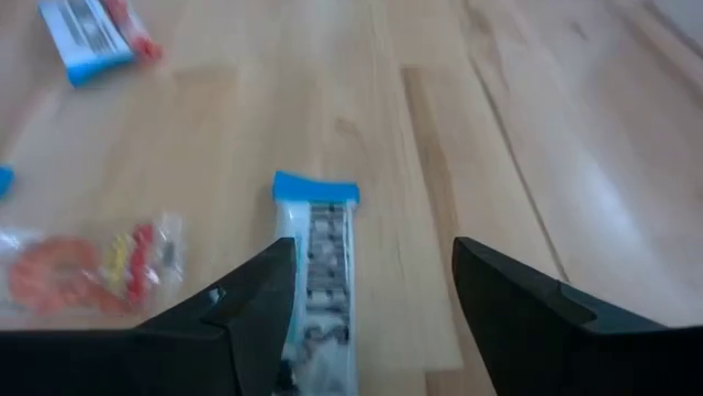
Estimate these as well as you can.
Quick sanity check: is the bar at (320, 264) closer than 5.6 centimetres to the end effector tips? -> Yes.
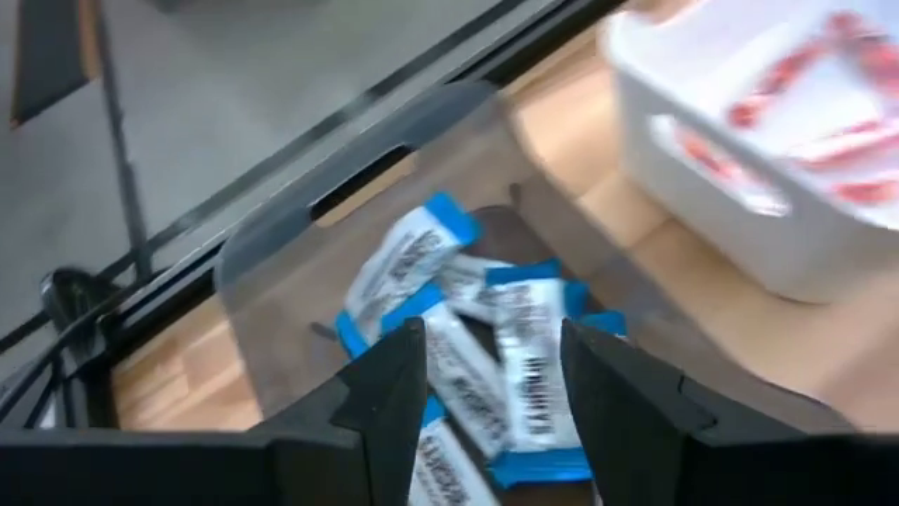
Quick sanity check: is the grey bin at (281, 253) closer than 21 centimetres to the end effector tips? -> Yes.
